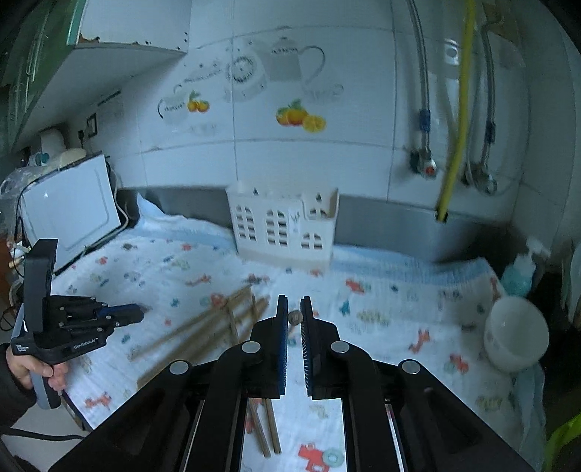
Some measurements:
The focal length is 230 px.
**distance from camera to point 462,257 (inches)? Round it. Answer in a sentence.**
Along the camera's viewing axis, point 462,257 is 16 inches out.

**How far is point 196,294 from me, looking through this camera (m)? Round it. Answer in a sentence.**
Point 196,294 has a depth from the camera of 0.36 metres.

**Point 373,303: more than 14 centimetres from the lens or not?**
Yes.

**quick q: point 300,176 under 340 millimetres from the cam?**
No.

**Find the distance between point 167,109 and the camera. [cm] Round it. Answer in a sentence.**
The camera is separated from point 167,109 by 47 centimetres.

